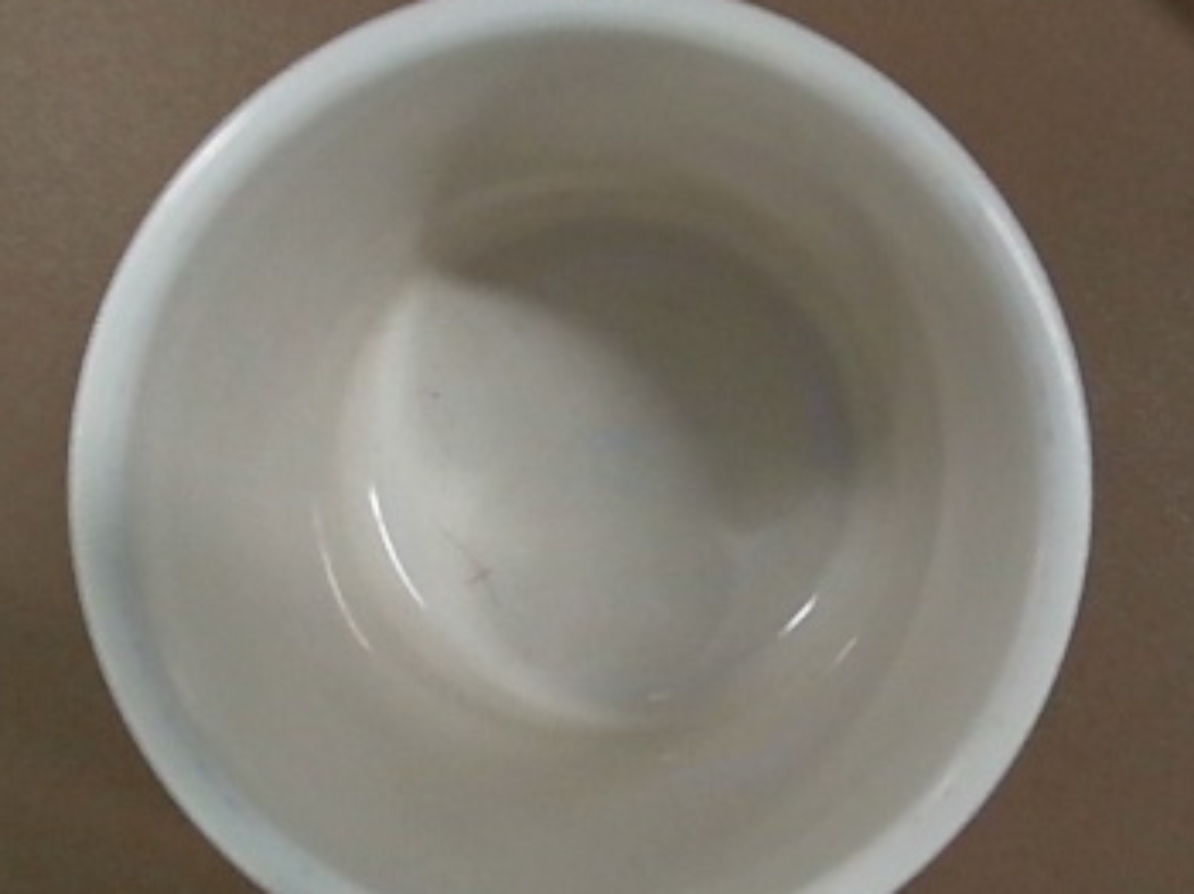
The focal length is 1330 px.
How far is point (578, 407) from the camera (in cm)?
20.1
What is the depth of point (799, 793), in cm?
15.3
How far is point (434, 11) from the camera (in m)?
0.136
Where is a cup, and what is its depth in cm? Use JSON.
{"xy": [578, 472], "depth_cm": 20.0}
